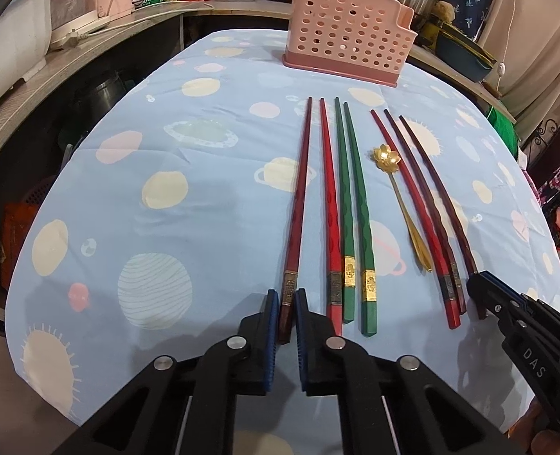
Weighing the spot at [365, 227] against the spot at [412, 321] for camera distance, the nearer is the spot at [412, 321].
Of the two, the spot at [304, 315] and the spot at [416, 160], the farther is the spot at [416, 160].
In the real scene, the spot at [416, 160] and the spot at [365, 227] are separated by 0.112 metres, point to point.
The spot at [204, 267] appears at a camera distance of 0.131 metres.
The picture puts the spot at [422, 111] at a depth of 0.275 metres.
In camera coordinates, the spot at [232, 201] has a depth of 0.156 metres.
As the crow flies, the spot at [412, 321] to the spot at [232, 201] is 0.141 metres.
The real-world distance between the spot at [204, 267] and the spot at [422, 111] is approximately 0.345 metres.
